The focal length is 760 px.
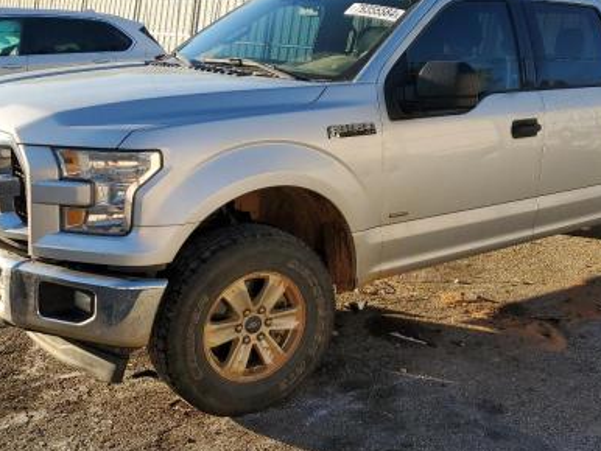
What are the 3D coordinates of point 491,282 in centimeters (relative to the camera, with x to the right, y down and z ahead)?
(138, 41, 543)

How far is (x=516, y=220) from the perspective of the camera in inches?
174

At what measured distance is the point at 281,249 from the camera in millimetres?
3298

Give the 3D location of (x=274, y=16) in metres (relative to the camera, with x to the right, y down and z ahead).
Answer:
(-0.15, -1.23, 4.47)

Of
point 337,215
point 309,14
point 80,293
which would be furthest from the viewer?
point 309,14

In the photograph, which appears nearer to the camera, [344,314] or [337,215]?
[337,215]

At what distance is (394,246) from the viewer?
3837 millimetres

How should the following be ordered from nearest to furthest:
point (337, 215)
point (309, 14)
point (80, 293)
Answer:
point (80, 293) < point (337, 215) < point (309, 14)

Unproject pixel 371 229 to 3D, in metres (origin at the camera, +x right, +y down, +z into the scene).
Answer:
(0.35, 0.02, 3.69)

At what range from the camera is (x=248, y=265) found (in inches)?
126

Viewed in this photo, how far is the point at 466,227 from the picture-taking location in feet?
13.6

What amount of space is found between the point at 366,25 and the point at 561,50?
4.86ft

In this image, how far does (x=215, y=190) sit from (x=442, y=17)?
172 cm

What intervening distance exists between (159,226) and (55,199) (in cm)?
40

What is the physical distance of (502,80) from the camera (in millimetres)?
4254

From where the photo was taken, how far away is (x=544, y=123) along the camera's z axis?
4360mm

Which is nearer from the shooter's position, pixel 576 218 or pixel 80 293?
pixel 80 293

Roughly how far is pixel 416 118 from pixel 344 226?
655 millimetres

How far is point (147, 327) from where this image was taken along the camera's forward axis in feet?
9.80

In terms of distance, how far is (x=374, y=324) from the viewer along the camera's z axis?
14.9 feet

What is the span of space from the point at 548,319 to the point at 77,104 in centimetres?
316

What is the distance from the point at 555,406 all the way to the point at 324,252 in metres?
1.35

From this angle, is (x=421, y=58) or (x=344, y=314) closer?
(x=421, y=58)
